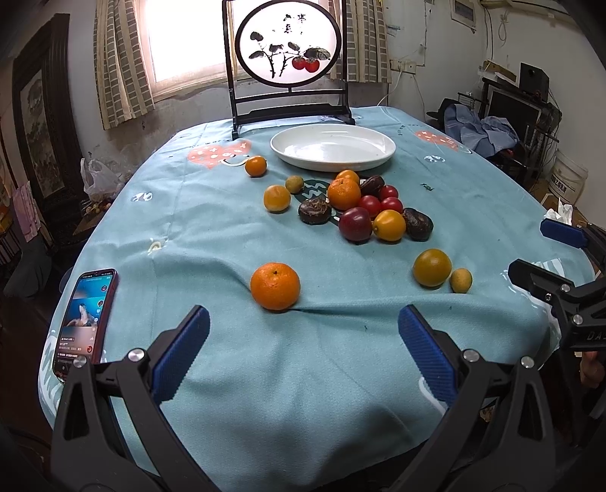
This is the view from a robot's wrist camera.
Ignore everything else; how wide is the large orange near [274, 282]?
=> 0.04 m
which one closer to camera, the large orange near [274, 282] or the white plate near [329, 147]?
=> The large orange
